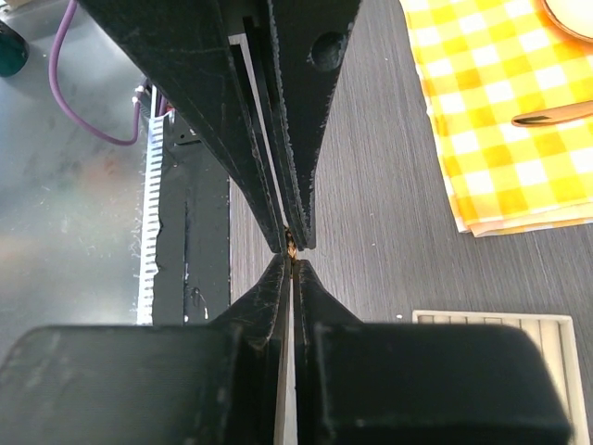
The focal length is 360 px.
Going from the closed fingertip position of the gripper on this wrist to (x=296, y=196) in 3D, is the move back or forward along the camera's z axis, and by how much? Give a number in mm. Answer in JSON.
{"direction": "back", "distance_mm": 38}

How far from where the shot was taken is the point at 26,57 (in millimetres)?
643

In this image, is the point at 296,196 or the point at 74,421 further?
the point at 296,196

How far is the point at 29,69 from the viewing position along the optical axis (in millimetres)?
641

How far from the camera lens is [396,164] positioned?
41.6 cm

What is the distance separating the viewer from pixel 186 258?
1.506 ft

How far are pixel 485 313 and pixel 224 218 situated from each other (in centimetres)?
30.7

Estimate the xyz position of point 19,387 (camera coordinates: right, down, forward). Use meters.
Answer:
(-0.024, 0.014, 0.031)

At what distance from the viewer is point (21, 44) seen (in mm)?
626

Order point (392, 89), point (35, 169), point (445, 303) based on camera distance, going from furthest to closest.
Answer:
point (35, 169), point (392, 89), point (445, 303)

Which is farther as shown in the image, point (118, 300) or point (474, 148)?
point (118, 300)

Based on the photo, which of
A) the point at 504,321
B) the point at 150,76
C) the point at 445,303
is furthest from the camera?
the point at 445,303

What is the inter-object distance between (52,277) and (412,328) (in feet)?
1.965

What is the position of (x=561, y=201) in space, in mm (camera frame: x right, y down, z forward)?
(261, -20, 355)

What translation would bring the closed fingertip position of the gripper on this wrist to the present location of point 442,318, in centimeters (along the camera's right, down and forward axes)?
(14.1, 7.4, 19.7)

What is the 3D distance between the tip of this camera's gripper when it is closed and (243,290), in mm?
292

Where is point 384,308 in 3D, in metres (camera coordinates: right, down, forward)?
(0.090, 0.090, 0.380)

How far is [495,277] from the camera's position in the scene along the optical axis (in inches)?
14.13

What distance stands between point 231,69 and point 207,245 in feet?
1.305

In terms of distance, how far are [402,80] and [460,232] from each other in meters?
0.199

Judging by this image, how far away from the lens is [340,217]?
41.9cm

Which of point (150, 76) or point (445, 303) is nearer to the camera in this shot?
point (150, 76)

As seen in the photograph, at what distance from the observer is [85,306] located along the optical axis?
481mm

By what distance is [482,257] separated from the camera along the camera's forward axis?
1.204 feet

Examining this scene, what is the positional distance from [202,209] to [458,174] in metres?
0.308

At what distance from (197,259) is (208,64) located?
1.325 ft

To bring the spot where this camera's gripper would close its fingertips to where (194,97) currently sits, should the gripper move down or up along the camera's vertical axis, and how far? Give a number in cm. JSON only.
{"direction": "up", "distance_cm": 4.5}
